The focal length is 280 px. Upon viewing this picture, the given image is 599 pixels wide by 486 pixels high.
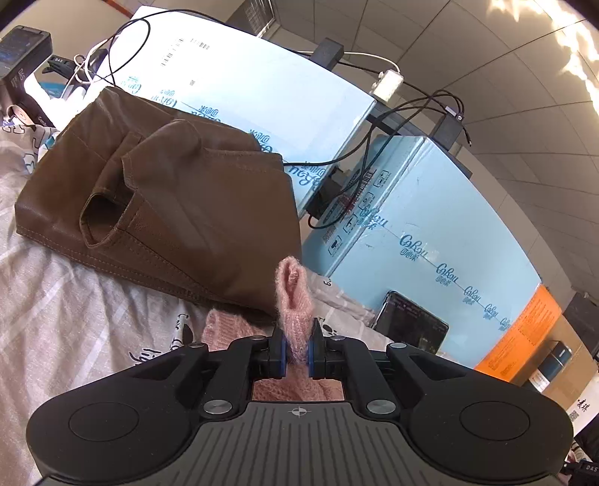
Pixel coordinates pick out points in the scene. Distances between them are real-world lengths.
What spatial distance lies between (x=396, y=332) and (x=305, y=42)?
4465 millimetres

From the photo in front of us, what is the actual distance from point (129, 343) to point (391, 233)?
13.10 inches

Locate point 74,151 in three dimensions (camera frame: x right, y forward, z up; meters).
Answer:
(-0.167, 0.145, 0.079)

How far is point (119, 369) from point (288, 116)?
0.34m

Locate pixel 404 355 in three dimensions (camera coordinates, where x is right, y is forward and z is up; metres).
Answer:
(0.036, 0.087, -0.034)

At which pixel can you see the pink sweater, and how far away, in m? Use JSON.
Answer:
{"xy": [294, 295], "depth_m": 0.126}

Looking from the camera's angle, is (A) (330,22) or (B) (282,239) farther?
(A) (330,22)

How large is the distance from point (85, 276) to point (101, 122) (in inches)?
5.39

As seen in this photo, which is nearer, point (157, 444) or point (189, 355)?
point (157, 444)

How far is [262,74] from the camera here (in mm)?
319

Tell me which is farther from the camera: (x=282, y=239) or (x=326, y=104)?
(x=326, y=104)

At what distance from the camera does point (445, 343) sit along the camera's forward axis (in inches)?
18.49

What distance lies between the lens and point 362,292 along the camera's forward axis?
0.40 m

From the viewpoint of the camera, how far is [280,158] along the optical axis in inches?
12.69

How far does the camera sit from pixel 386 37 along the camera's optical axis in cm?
225.1

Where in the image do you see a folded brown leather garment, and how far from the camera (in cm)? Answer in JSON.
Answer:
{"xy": [161, 209], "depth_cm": 15.3}

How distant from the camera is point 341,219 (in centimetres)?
43.1

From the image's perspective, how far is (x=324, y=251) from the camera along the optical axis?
432 mm

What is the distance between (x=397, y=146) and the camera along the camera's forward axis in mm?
372
